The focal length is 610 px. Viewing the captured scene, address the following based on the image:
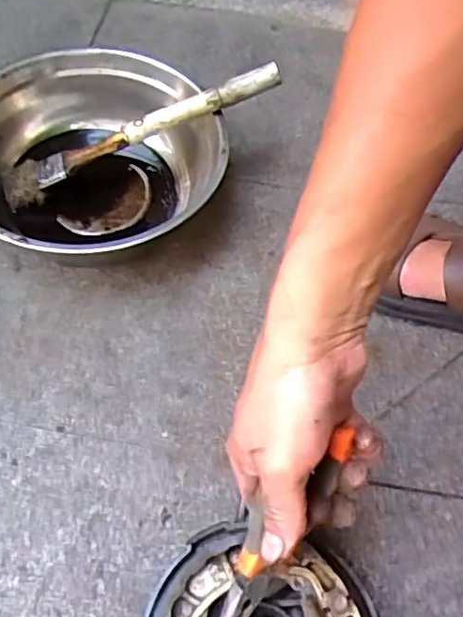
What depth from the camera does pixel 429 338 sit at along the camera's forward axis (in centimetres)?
54.9

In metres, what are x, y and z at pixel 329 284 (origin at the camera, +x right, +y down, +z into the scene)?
(0.047, -0.012, 0.296)

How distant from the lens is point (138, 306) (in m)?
0.554

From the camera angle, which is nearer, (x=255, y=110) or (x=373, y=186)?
(x=373, y=186)

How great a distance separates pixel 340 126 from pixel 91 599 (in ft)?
1.166

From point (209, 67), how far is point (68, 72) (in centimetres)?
18.0

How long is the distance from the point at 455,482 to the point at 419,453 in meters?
0.034

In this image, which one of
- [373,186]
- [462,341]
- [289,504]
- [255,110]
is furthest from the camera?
[255,110]

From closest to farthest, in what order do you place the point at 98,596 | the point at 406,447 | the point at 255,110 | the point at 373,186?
the point at 373,186 < the point at 98,596 < the point at 406,447 < the point at 255,110

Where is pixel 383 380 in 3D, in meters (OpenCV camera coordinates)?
(0.131, 0.062, 0.528)

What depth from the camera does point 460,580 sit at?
44.7 centimetres

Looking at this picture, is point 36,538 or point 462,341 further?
point 462,341

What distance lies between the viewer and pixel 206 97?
0.552 metres

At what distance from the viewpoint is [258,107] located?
67.8cm

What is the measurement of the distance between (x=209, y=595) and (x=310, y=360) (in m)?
0.181

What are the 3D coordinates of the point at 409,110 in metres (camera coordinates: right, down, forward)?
(0.079, -0.088, 0.270)

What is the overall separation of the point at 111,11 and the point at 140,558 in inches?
24.79

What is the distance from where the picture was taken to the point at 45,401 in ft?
1.641

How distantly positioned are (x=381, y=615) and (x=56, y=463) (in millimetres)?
263

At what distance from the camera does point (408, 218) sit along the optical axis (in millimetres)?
299

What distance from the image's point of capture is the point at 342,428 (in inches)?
14.17

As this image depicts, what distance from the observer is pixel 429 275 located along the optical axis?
519 millimetres
